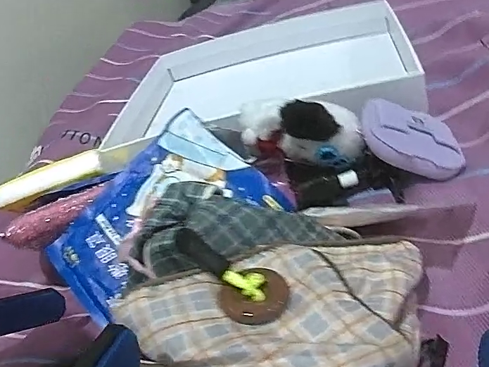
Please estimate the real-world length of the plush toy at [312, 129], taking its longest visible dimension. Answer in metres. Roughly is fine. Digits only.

0.08

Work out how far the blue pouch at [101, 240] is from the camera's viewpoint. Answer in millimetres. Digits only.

229

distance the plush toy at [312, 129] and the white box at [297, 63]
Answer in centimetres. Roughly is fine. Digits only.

23

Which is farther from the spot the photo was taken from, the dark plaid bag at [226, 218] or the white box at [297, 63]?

white box

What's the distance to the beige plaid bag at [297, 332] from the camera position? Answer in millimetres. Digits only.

131

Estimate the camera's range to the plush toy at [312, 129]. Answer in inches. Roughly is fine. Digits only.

9

